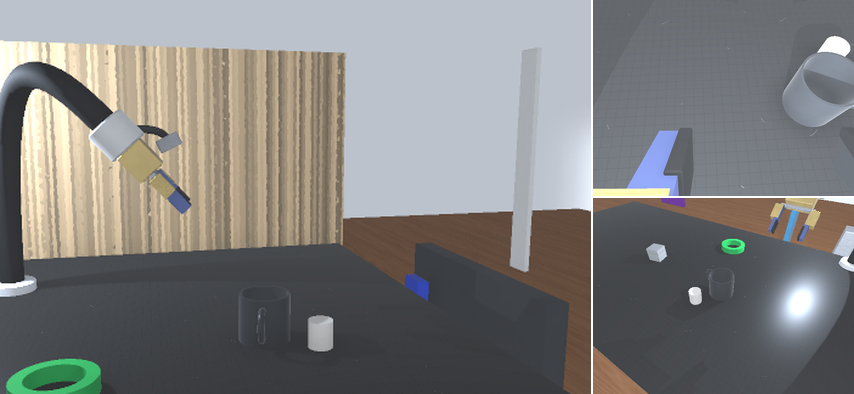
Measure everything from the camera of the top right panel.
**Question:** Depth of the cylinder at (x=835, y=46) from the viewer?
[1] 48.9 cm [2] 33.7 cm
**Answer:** [2] 33.7 cm

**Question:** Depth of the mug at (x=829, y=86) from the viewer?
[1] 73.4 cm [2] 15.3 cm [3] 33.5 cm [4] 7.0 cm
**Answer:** [3] 33.5 cm

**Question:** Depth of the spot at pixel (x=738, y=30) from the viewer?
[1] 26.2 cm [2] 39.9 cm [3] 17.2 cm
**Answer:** [2] 39.9 cm

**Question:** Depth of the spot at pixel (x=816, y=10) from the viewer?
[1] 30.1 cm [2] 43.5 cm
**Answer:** [2] 43.5 cm

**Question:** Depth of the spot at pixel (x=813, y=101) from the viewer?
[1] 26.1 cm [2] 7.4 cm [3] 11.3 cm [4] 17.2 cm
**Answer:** [1] 26.1 cm

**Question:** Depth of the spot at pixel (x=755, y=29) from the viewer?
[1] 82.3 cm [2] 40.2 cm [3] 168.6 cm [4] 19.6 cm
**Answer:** [2] 40.2 cm

